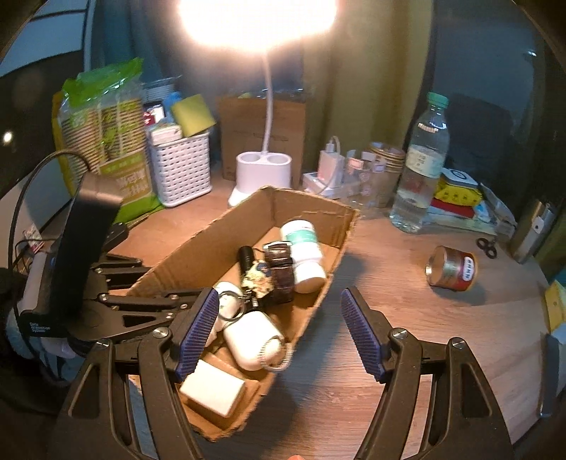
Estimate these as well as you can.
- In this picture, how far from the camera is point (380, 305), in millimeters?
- 225 mm
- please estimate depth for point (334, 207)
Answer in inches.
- 10.3 in
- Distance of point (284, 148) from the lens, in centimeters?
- 37.3 cm
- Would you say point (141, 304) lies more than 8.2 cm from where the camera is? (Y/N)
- Y
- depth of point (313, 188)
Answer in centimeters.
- 40.2 cm
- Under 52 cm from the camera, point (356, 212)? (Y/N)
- Y
